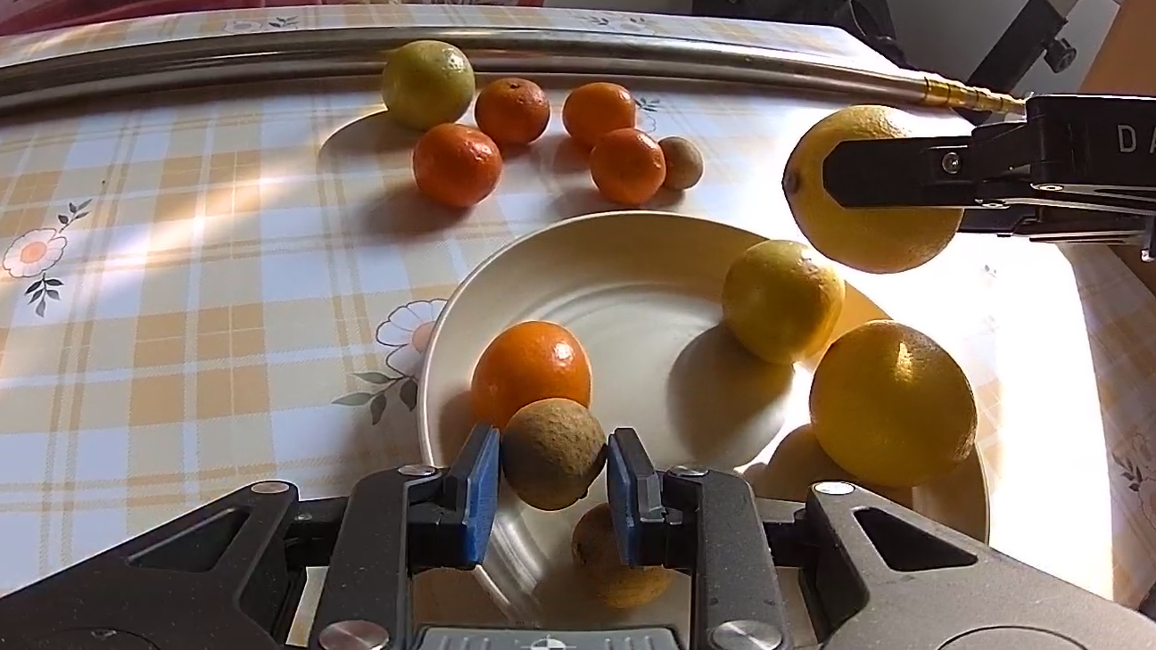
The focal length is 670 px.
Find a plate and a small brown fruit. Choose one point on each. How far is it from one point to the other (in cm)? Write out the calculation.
Plate: at (634, 260), depth ≈ 26.2 cm
Small brown fruit: at (556, 452), depth ≈ 13.6 cm
Offset across the image ≈ 5.5 cm
Depth offset = 26.2 − 13.6 = 12.6 cm
Straight-line distance = √(offset across the image² + depth offset²) = √(5.5² + 12.6²) = 13.7 cm
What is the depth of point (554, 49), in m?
0.39
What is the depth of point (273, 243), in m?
0.25
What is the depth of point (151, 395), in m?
0.19
